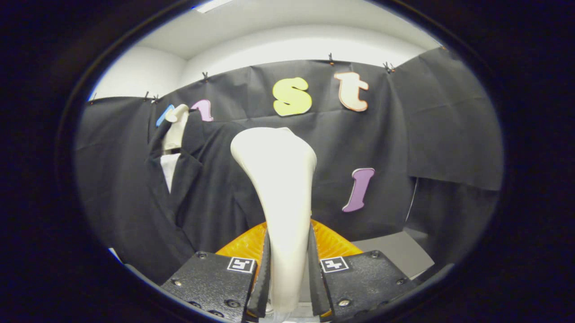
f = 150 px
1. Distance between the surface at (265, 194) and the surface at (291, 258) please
67mm
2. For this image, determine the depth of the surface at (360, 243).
444mm
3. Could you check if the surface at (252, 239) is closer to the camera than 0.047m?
Nope
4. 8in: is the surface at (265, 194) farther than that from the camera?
Nope
